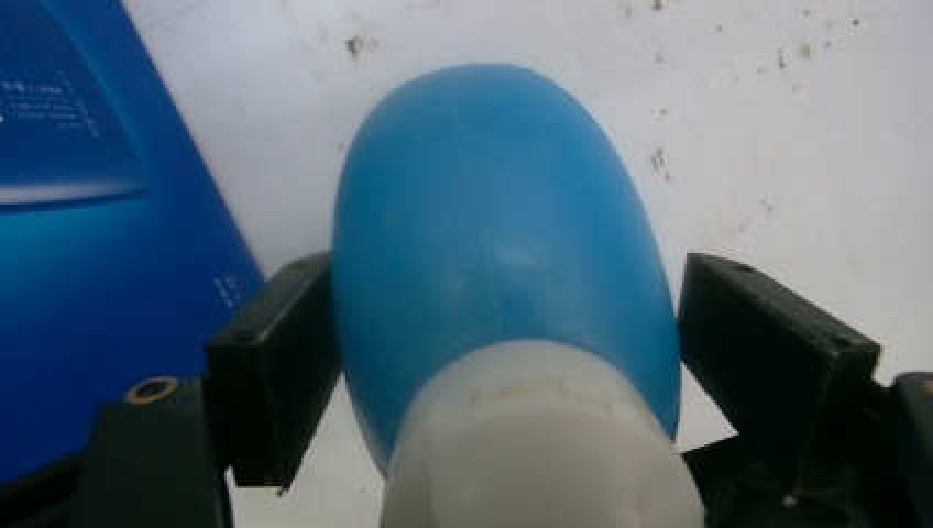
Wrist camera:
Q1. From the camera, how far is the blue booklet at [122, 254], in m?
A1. 0.155

